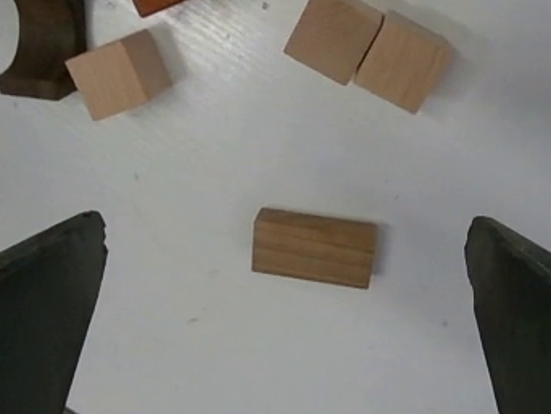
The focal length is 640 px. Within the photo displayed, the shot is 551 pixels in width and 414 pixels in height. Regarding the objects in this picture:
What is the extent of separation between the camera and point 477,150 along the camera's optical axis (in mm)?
288

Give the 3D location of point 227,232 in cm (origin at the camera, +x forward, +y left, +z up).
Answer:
(33.4, 2.4, -1.3)

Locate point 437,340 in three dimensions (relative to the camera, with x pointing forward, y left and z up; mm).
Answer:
(338, -86, -70)

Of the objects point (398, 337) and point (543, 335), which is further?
point (398, 337)

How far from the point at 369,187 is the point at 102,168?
13.8 centimetres

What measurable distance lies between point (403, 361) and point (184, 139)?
0.167 metres

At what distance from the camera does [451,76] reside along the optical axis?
0.904 feet

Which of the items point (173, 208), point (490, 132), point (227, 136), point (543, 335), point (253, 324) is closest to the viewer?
point (543, 335)

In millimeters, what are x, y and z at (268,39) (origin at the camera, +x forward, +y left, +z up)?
(285, 3, 77)

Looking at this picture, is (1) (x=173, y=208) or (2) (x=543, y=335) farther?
(1) (x=173, y=208)

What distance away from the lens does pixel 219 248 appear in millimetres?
339

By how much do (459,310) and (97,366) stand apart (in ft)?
0.707

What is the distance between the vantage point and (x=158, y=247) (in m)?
0.346

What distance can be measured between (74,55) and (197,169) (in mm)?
80

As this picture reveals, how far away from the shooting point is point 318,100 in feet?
0.961

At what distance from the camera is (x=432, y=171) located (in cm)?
29.7

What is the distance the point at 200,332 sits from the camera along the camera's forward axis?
14.39 inches

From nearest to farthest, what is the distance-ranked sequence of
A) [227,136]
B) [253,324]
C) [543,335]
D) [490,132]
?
[543,335] → [490,132] → [227,136] → [253,324]

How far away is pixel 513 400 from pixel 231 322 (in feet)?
0.829

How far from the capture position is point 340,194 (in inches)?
12.27

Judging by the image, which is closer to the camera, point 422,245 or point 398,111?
point 398,111

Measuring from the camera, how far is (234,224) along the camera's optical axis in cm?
33.1

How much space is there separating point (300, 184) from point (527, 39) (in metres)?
0.125
